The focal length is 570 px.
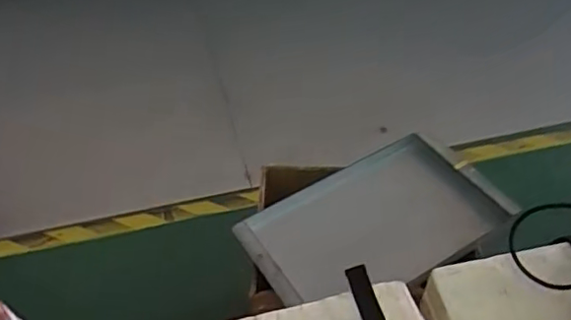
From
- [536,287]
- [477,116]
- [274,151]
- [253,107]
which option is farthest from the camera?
[477,116]

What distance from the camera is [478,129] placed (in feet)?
5.18

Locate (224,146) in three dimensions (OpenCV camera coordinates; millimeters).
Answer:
(-131, -30, 1224)

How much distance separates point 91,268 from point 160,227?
18.2cm

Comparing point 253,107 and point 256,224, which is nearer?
point 256,224

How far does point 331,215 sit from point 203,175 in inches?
19.67

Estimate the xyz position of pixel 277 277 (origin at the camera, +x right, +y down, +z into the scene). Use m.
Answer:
(-0.011, 0.163, 0.795)

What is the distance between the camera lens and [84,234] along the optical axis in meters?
1.25

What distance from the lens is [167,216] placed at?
4.196 ft

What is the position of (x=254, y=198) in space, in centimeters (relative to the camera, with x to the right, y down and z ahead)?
(-7.2, 9.0, 134.4)

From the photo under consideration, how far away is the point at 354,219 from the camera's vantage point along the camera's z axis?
90.8 cm

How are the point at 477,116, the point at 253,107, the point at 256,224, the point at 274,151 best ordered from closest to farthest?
the point at 256,224 < the point at 253,107 < the point at 274,151 < the point at 477,116

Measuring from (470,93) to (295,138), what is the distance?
487mm

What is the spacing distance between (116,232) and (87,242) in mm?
66

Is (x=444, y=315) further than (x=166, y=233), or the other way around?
(x=166, y=233)

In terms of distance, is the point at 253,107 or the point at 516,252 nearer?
the point at 516,252

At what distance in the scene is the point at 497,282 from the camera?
648mm

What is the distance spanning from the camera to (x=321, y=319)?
0.61 meters

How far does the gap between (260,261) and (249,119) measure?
0.41 meters

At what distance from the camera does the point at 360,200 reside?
918mm

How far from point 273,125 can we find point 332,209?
0.32 meters

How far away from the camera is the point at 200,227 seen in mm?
1290

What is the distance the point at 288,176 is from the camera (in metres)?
0.92
